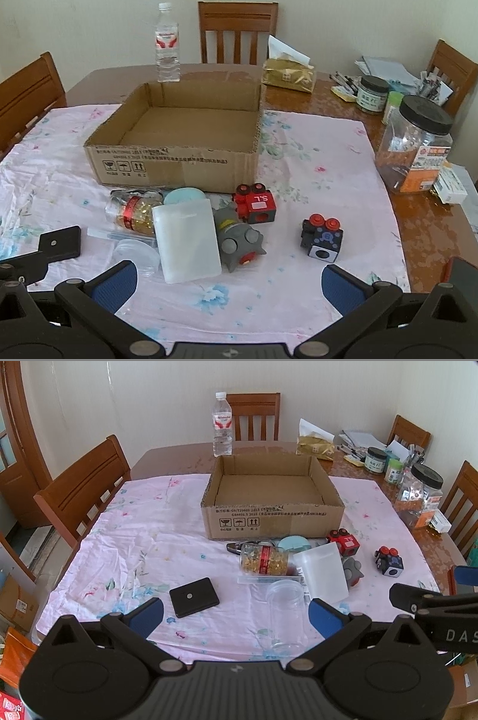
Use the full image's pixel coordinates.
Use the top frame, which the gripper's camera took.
Relative to the camera, the large black-lidded jar near column 413, row 150 sits at a depth of 35.3 centimeters.
Measured across, the dark cube toy near column 320, row 240 comes to 5.1 centimeters.
From where the picture was taken, the tissue pack near column 288, row 74 is about 64.3 centimeters away.
